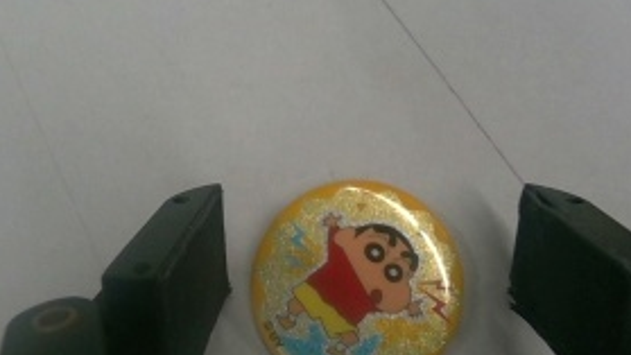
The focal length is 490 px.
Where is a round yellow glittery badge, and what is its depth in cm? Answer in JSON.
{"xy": [356, 276], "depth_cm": 10.0}
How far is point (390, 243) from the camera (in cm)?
10.1
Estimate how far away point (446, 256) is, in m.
0.101
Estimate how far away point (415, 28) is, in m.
0.127
